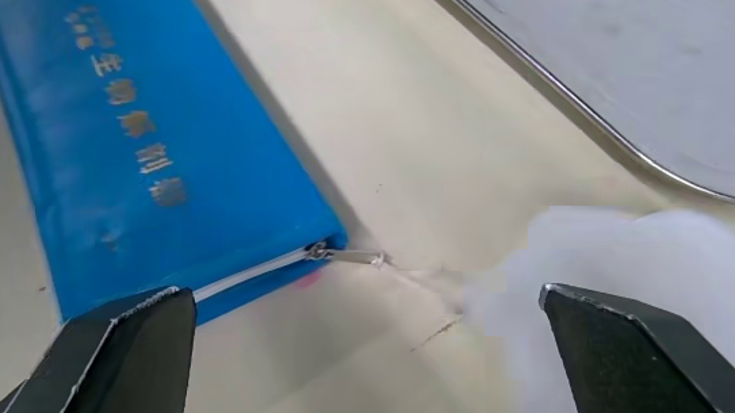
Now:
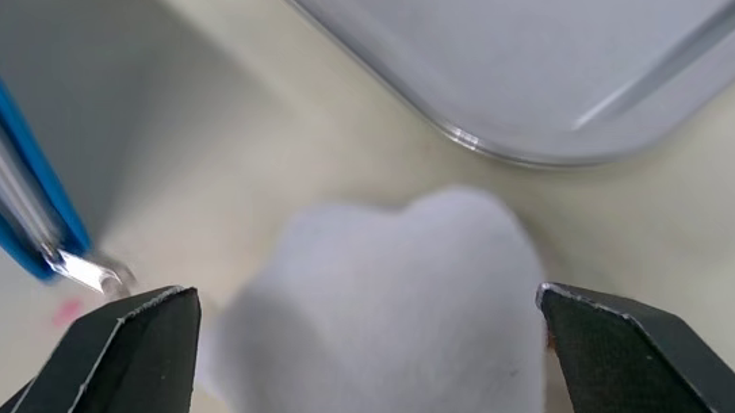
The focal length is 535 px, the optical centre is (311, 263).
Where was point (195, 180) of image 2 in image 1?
[429, 182]
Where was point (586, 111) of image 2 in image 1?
out of view
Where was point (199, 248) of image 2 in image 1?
[440, 236]
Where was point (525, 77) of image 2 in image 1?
[707, 133]
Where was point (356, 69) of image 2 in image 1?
[558, 110]
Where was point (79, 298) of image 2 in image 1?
[334, 265]
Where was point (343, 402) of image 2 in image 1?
hidden
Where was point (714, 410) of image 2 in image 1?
on the gripper
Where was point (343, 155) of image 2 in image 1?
[554, 177]
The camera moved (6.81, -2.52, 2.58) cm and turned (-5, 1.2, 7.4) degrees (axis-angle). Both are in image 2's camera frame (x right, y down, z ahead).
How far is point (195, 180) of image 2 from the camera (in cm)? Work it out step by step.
Match in image 1: (429, 182)
Lens distortion: small
Corrected for the turn = (429, 182) rotated by (5, -1.2, -7.4) degrees = (405, 120)
Shift in x = 405 - 195 = 210 px
Pixels from centre = 405 - 311 = 94 px
Depth = (focal length * move right - pixels from centre * move ahead) / shift = (535 * 6.81 - 94 * 2.58) / 210 = (3643.35 - 242.52) / 210 = 3400.83 / 210 = 16.2 cm
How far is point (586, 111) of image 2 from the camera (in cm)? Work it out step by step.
Match in image 1: out of view, so can't triangulate
Estimated depth ~ 16.3 cm
